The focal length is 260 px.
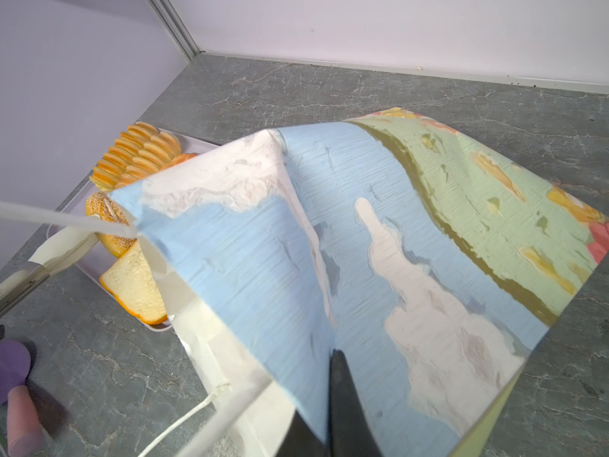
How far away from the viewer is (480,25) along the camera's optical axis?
34.2 cm

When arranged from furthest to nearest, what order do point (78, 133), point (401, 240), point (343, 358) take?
1. point (78, 133)
2. point (401, 240)
3. point (343, 358)

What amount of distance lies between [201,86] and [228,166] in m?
0.615

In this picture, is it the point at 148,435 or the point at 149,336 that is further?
the point at 149,336

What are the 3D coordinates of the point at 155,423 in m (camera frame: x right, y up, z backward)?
(-0.167, -0.206, -0.316)

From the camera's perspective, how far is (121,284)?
387 millimetres

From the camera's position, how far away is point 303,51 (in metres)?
0.534

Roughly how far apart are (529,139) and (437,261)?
319mm

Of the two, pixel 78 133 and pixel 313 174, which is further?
pixel 78 133

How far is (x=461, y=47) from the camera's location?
0.375 metres

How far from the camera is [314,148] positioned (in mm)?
131

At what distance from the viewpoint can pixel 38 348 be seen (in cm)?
42.0

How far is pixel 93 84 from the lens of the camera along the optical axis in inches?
23.03

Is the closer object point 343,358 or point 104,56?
point 343,358

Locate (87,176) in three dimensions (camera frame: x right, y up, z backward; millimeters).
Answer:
(-468, 108, -600)

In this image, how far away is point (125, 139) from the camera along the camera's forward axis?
52.0 cm

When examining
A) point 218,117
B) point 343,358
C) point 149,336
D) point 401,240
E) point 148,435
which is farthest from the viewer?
point 218,117

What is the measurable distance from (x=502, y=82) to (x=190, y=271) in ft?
1.591

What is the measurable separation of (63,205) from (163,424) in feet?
1.618

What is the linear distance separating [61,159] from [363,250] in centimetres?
70.4

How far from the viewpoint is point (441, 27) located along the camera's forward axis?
37.1cm

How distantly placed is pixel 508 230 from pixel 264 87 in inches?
20.69

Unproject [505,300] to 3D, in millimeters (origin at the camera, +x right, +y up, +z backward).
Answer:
(101, -34, -122)
